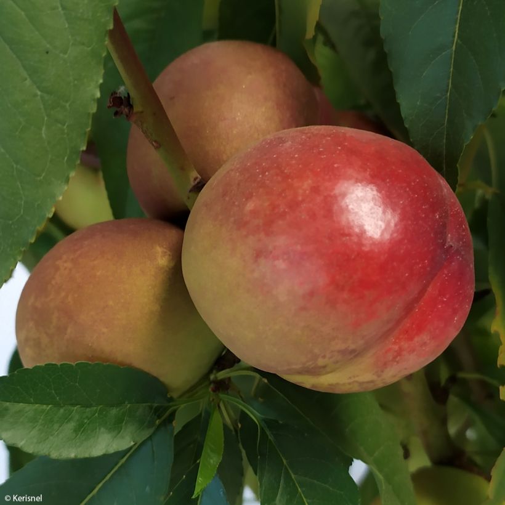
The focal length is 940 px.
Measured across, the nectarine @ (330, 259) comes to 67 mm.
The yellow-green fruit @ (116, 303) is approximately 53 mm in width.
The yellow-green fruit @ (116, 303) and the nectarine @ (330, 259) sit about 63 mm from each other.
